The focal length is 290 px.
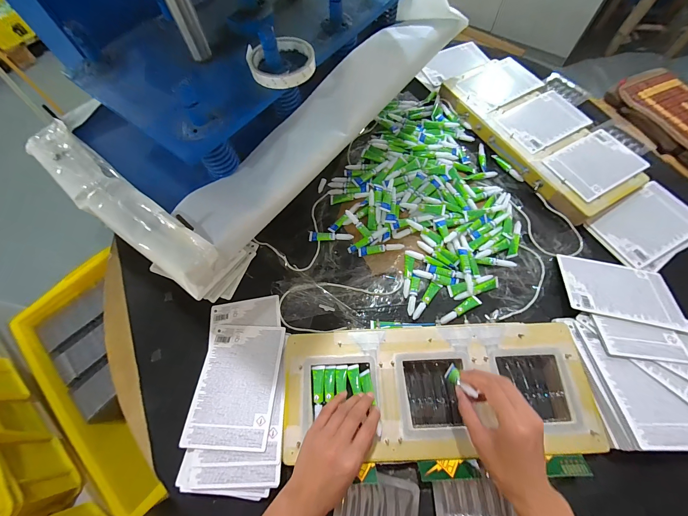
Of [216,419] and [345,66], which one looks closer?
[216,419]

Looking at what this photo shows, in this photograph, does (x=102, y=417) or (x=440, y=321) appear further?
(x=102, y=417)

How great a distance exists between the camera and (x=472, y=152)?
2.070 feet

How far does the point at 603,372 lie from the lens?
40.8cm

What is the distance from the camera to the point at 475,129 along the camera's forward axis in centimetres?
63.7

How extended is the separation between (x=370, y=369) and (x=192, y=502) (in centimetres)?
54.2

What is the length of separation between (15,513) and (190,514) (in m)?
0.282

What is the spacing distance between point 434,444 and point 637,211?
563mm

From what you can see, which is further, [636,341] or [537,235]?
[537,235]

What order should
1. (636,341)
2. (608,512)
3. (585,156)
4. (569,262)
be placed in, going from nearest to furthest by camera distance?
1. (608,512)
2. (636,341)
3. (569,262)
4. (585,156)

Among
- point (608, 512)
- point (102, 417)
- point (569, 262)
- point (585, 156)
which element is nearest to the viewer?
point (608, 512)

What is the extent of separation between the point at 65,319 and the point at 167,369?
1.637 ft

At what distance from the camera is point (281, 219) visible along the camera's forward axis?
586 millimetres

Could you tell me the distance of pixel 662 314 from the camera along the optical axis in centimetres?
44.8

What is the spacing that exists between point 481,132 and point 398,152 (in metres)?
0.192

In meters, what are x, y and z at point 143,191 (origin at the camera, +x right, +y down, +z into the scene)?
(-0.270, -0.089, 0.391)

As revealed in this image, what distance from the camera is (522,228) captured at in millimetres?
550

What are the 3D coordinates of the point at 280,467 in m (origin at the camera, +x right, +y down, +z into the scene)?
(-0.081, 0.271, 0.376)

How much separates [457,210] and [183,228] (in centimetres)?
45.6

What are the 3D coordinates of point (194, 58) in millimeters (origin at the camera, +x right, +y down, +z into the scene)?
(-214, -287, 417)

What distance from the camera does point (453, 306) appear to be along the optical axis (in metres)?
0.491

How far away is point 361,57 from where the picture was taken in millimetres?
456

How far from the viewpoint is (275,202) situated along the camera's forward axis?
421mm
